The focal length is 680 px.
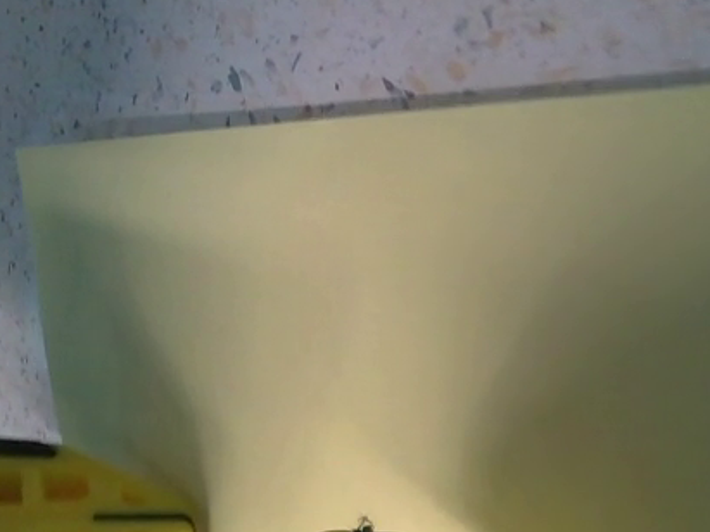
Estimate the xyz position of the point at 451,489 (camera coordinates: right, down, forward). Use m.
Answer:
(0.016, 0.036, 0.107)

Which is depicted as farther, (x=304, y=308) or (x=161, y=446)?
(x=161, y=446)

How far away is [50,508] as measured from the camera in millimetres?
137

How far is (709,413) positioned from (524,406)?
0.082 feet

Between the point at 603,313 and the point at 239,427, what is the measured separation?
0.283ft

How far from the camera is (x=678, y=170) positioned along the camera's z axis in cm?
7.9

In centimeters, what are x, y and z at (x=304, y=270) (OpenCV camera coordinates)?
(-0.9, 0.1, 12.4)

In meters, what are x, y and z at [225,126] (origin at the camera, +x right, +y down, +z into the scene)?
(-0.025, -0.027, 0.135)

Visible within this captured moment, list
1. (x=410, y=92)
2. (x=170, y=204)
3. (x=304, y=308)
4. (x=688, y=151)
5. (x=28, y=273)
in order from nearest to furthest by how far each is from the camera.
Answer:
(x=688, y=151) → (x=410, y=92) → (x=304, y=308) → (x=170, y=204) → (x=28, y=273)

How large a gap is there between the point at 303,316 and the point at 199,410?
0.149 ft

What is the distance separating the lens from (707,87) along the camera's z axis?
7.6 centimetres

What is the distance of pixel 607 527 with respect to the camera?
89 mm

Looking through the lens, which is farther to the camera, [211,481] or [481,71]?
[211,481]

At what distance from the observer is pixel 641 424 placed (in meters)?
0.09

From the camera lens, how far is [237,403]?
0.14m

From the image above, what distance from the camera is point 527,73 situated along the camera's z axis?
0.298ft

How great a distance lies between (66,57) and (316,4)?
0.302 ft

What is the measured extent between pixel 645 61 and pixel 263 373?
9.0 centimetres

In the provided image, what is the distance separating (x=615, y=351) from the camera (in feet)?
0.28

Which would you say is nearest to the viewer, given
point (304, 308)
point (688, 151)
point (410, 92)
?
point (688, 151)

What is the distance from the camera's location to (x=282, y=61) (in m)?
0.12

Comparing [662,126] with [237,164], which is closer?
[662,126]
